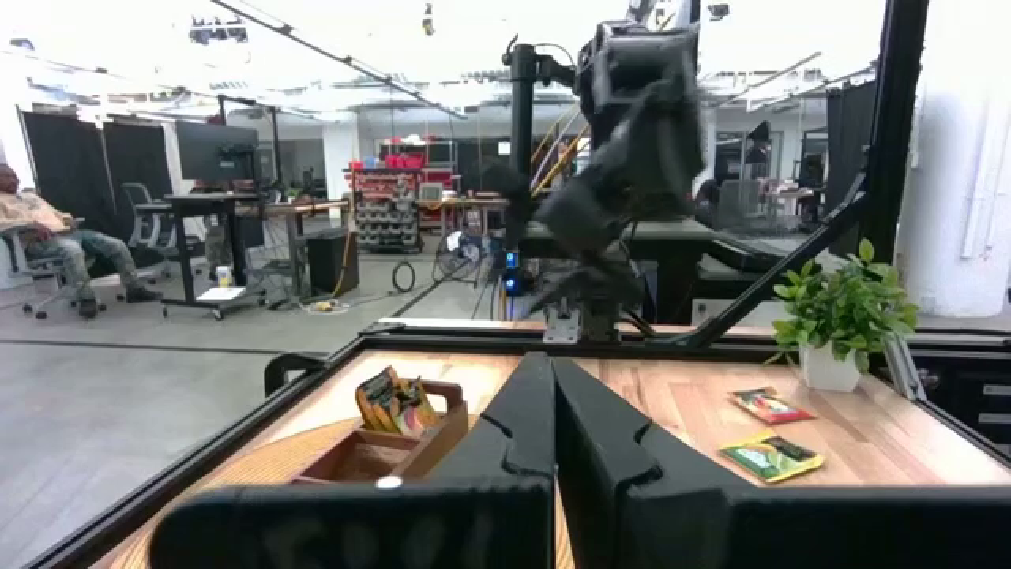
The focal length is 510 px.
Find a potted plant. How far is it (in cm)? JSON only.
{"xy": [847, 307], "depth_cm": 57.4}
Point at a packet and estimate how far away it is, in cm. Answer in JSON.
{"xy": [770, 457], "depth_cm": 48.1}
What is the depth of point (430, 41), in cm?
431.3
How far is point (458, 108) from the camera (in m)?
4.559
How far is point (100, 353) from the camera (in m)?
2.862
